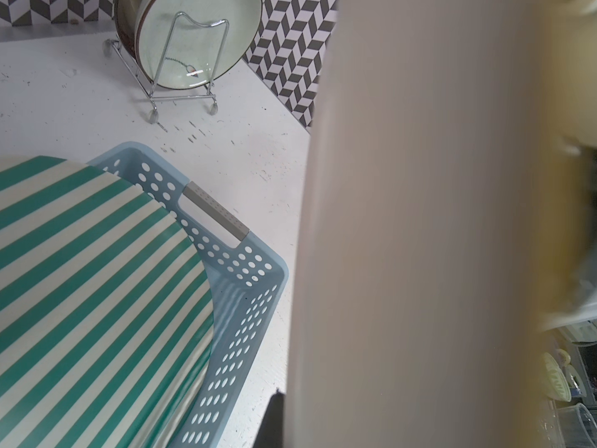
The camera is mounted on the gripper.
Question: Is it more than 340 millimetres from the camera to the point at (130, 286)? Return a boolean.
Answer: False

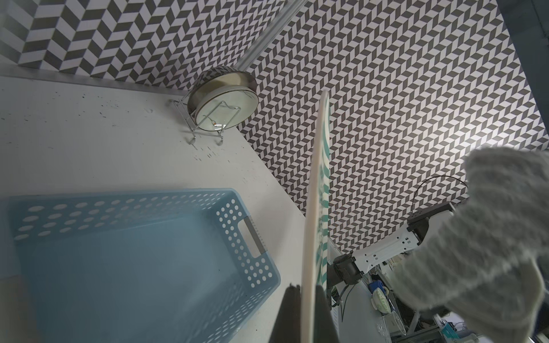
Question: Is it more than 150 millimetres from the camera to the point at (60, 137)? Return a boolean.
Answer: True

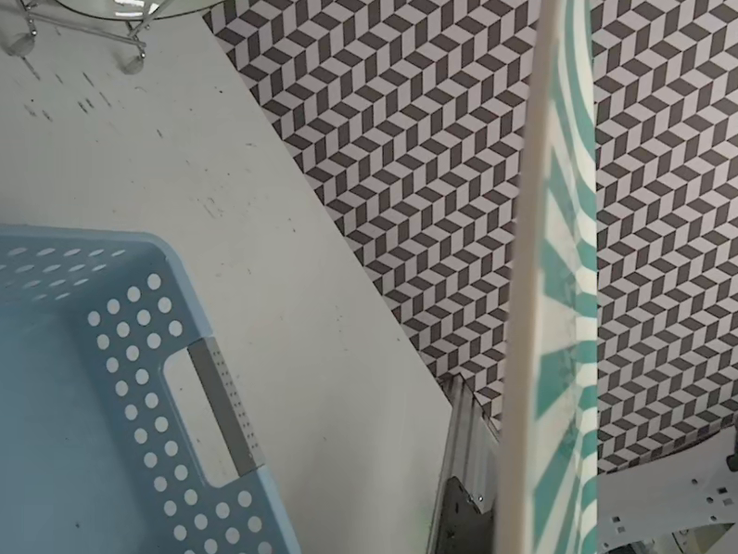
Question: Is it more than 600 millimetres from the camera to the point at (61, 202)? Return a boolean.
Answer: False

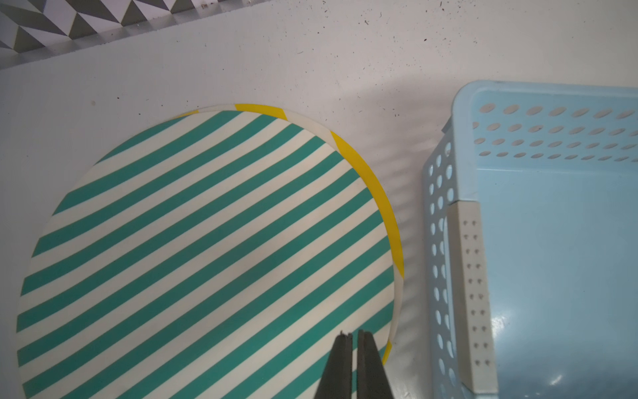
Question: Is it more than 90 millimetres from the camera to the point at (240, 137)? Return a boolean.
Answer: True

